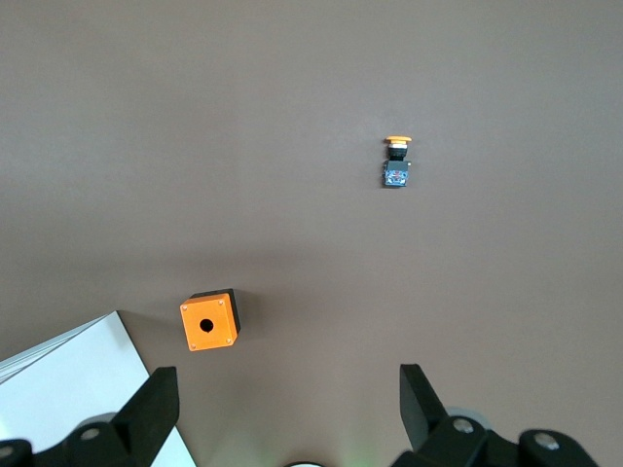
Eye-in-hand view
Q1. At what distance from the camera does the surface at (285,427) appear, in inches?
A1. 26.7 in.

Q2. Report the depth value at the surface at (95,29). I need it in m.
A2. 0.593 m.

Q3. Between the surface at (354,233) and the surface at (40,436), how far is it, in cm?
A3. 48.8 cm.

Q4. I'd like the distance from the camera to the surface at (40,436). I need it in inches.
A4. 16.7 in.

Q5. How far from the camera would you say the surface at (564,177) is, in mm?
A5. 607 mm.

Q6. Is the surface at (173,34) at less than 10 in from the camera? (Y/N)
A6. N.

